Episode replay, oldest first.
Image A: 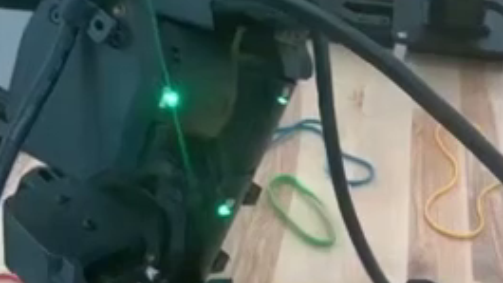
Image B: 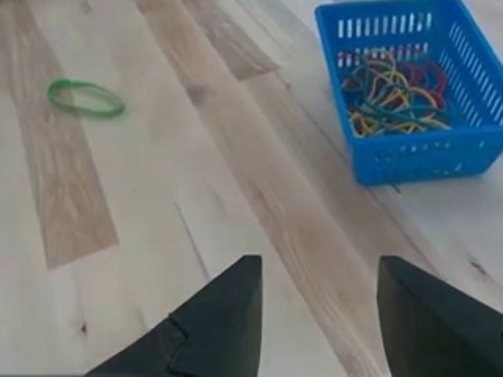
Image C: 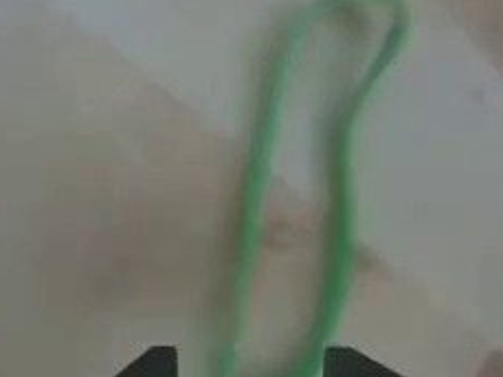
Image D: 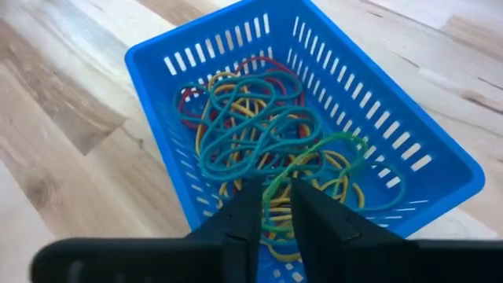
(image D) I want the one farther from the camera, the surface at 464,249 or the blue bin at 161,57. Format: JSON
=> {"value": "blue bin at 161,57"}
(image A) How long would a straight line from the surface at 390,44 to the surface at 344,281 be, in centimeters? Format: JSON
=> {"value_cm": 30.5}
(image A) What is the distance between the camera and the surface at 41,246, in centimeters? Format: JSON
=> {"value_cm": 24.2}
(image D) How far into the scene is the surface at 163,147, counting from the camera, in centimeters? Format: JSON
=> {"value_cm": 11.9}
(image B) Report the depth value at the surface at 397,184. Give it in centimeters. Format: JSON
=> {"value_cm": 34.7}
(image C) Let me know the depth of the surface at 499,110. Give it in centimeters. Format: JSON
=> {"value_cm": 14.9}
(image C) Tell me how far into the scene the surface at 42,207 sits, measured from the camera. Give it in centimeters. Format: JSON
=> {"value_cm": 11.4}
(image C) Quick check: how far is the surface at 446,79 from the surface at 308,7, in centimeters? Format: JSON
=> {"value_cm": 3.2}
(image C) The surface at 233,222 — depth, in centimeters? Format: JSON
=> {"value_cm": 12.7}
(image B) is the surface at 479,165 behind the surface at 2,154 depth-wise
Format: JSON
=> {"value": false}
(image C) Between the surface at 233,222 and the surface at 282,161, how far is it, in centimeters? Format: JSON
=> {"value_cm": 1.4}
